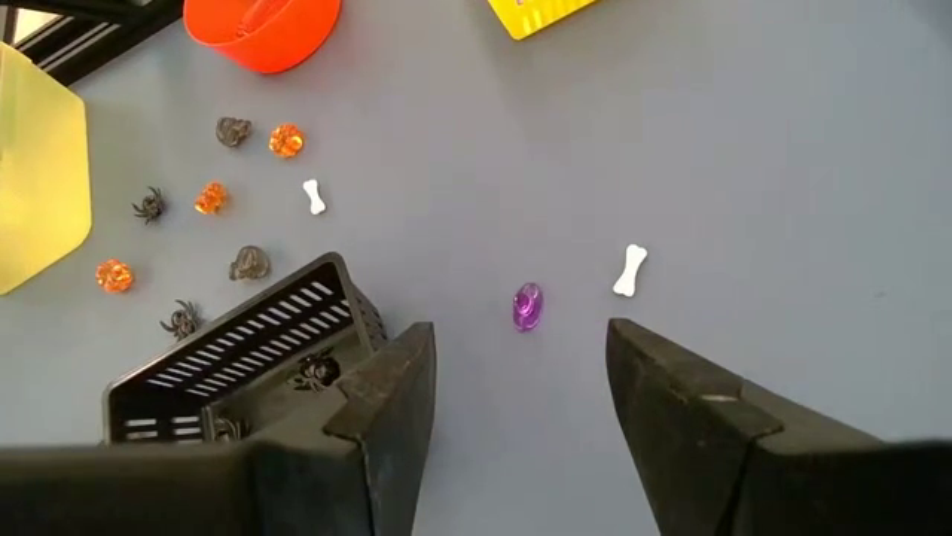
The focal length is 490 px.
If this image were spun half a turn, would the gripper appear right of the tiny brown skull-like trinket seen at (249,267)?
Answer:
no
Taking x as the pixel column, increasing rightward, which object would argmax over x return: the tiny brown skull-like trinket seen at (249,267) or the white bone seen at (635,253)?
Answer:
the white bone
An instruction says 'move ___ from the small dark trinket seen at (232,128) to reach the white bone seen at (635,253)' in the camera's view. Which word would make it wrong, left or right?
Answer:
left
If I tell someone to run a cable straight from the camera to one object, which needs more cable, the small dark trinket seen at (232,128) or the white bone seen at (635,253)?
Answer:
the small dark trinket
